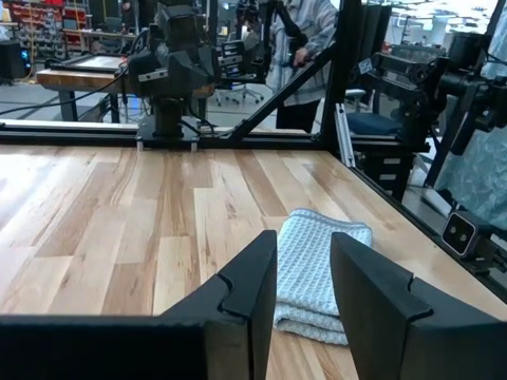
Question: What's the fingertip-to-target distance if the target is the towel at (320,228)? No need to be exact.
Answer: about 32 centimeters

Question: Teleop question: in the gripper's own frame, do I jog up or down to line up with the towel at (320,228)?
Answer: down

